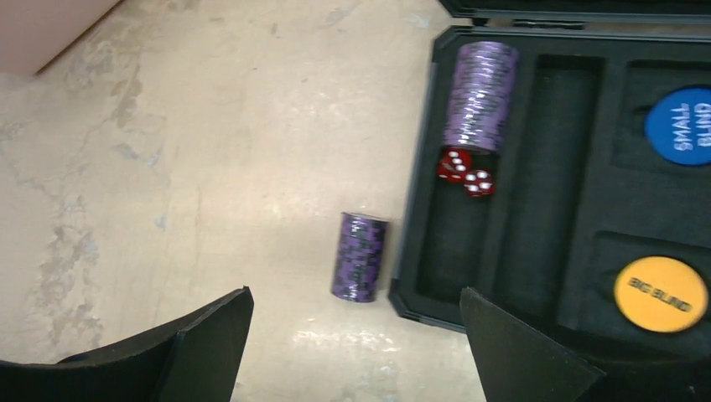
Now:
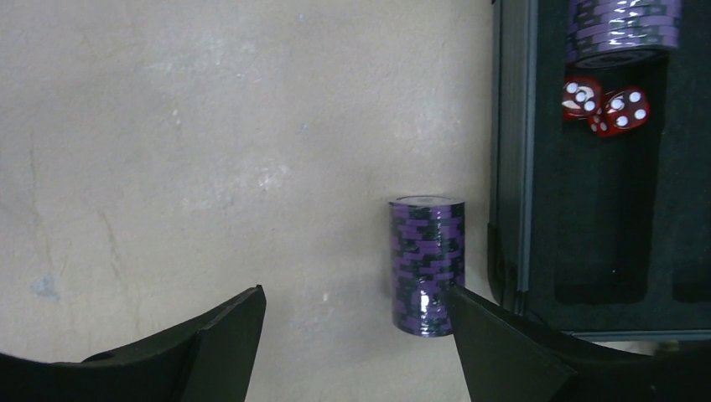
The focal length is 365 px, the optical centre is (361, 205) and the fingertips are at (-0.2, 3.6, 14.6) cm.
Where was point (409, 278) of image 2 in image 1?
[339, 259]
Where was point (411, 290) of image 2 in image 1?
[339, 266]
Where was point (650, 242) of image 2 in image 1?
[480, 268]
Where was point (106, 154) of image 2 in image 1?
[210, 155]
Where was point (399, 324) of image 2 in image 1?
[331, 289]
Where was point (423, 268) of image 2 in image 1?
[347, 254]
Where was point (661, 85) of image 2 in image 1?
[495, 171]
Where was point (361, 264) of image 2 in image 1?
[325, 249]
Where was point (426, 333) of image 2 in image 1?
[341, 296]
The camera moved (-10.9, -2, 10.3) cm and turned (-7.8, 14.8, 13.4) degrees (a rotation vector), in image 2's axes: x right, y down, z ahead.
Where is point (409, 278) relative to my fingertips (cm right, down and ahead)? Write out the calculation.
In image 1: (339, 259)
Lens distortion: small
Without the rotation = (339, 259) rotated by (7.8, -14.8, -13.4) degrees = (250, 225)
Disparity in x = 250 - 409 = -159 px
Pixels from centre = 250 - 361 = -111 px
Depth = (focal length * move right - pixels from centre * move ahead) / disparity = (365 * (-10.9) - (-111) * 10.3) / (-159) = (-3978.5 - (-1143.3)) / (-159) = -2835.2 / (-159) = 17.8 cm
Right of the camera = (x - centre x) * depth / focal length = (409 - 361) * 17.8 / 365 = 2.3 cm
Down from the camera = (y - centre y) * depth / focal length = (278 - 205) * 17.8 / 365 = 3.6 cm
From the fingertips = (right, down, depth) - fingertips = (2.3, 3.6, 17.8) - (-0.2, 3.6, 14.6) = (2.5, 0.0, 3.2) cm
Between the fingers? no
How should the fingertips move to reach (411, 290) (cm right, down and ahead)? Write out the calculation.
In image 1: (339, 266)
Lens distortion: small
Without the rotation = (339, 266) rotated by (7.8, -14.8, -13.4) degrees = (252, 232)
Disparity in x = 252 - 411 = -159 px
Pixels from centre = 252 - 361 = -109 px
Depth = (focal length * move right - pixels from centre * move ahead) / disparity = (365 * (-10.9) - (-109) * 10.3) / (-159) = (-3978.5 - (-1122.7)) / (-159) = -2855.8 / (-159) = 18.0 cm
Right of the camera = (x - centre x) * depth / focal length = (411 - 361) * 18.0 / 365 = 2.5 cm
Down from the camera = (y - centre y) * depth / focal length = (290 - 205) * 18.0 / 365 = 4.2 cm
From the fingertips = (right, down, depth) - fingertips = (2.5, 4.2, 18.0) - (-0.2, 3.6, 14.6) = (2.7, 0.6, 3.4) cm
Between the fingers? no
